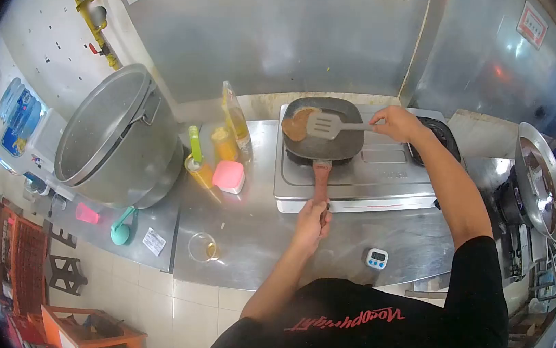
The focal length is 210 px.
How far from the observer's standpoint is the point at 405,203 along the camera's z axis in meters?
0.619

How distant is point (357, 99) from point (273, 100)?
1.336ft

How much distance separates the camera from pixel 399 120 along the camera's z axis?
0.390 meters

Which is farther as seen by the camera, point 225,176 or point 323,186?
point 225,176

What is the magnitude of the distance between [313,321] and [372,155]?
1.713 ft

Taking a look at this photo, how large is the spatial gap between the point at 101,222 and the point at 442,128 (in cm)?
153.7

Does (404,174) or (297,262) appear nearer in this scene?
(297,262)

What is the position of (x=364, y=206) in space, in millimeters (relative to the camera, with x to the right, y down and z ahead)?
(276, 104, 626)

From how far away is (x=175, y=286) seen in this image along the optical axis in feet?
4.223

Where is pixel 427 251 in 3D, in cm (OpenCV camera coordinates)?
(52.5, 27.5, 56.5)

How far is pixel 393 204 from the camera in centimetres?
62.2

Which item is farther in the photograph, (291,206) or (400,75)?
(400,75)

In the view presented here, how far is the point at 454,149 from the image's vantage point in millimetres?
551

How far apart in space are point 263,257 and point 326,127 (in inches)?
17.91

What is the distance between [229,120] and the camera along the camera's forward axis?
666 mm

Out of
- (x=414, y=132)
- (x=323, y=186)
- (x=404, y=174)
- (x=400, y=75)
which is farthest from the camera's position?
(x=400, y=75)

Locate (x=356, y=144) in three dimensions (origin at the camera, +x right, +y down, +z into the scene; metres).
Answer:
(0.228, -0.087, 0.581)

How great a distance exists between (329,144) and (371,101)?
504mm

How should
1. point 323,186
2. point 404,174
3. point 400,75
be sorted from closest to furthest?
point 323,186 → point 404,174 → point 400,75

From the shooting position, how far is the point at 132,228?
699 millimetres

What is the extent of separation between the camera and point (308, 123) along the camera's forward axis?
25.56 inches

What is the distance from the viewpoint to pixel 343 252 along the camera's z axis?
59.5 cm

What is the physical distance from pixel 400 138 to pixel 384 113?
74 mm
